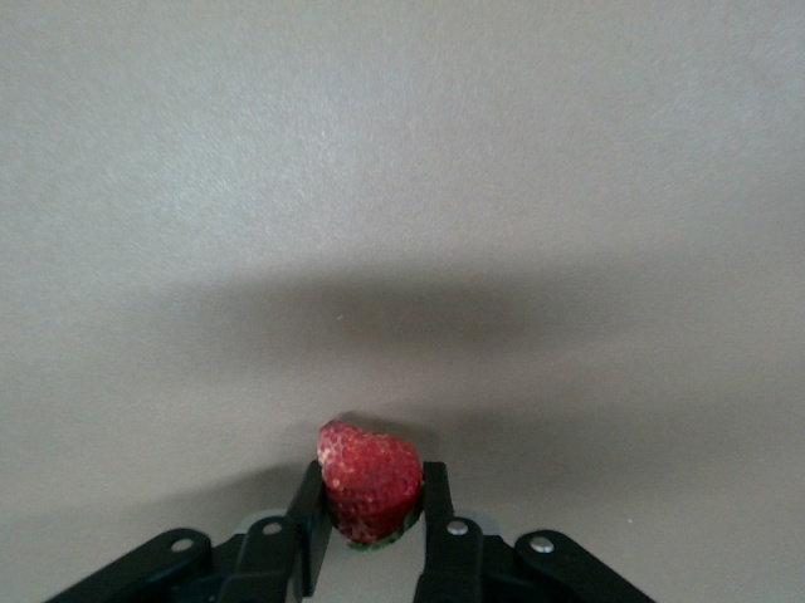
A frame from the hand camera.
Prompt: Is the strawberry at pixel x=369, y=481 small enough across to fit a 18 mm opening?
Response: nope

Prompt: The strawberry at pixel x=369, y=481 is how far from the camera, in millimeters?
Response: ~136 mm

